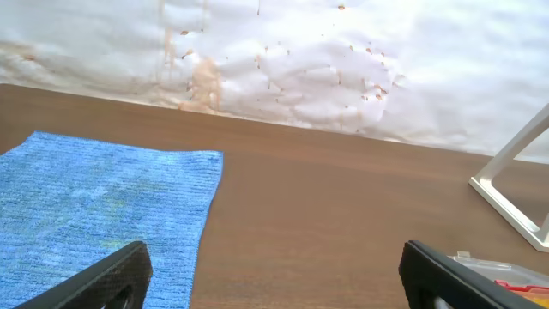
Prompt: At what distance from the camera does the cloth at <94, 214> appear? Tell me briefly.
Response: The cloth at <94, 214> sits 12.5 in from the camera.

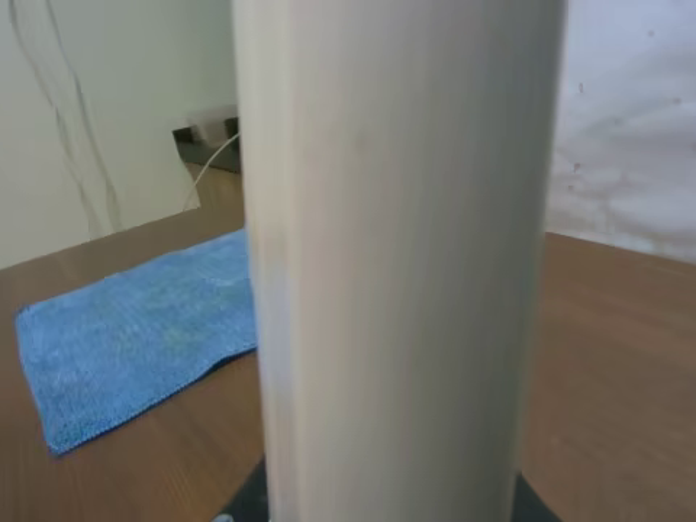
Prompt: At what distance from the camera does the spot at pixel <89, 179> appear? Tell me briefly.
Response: The spot at pixel <89, 179> sits 58.7 in from the camera.

